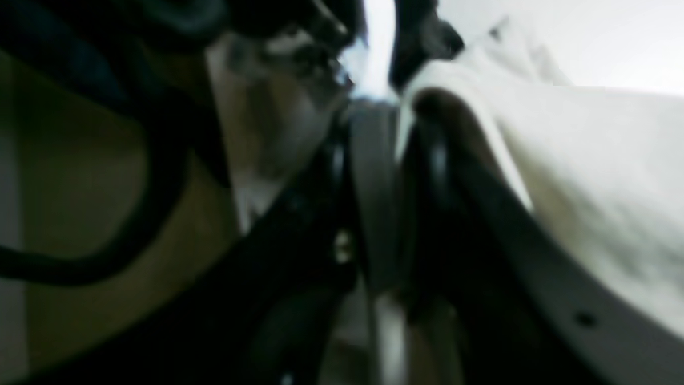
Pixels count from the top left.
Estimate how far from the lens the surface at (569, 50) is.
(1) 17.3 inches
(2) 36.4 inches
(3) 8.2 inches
(3)
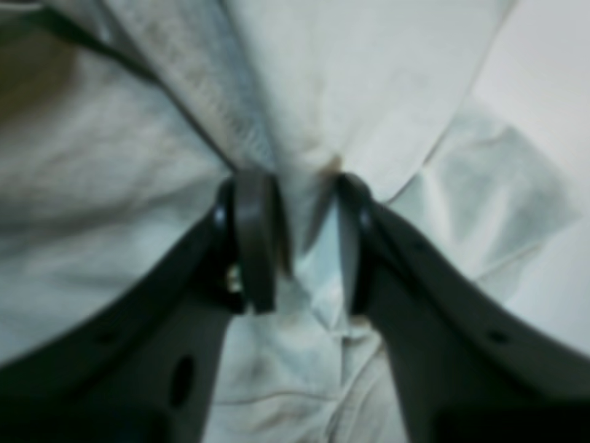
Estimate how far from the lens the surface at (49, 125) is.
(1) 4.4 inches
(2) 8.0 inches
(1)
